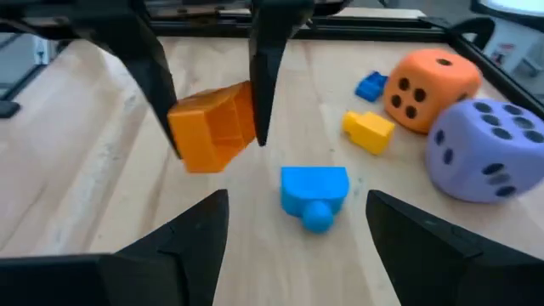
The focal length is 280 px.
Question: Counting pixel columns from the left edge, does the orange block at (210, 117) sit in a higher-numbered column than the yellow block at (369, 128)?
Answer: no

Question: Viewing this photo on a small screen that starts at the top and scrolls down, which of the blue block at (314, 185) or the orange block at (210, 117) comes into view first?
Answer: the orange block

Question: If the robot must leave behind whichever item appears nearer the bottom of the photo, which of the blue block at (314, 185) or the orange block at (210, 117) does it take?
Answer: the orange block

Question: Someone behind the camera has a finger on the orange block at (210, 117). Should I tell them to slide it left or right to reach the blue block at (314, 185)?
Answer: right

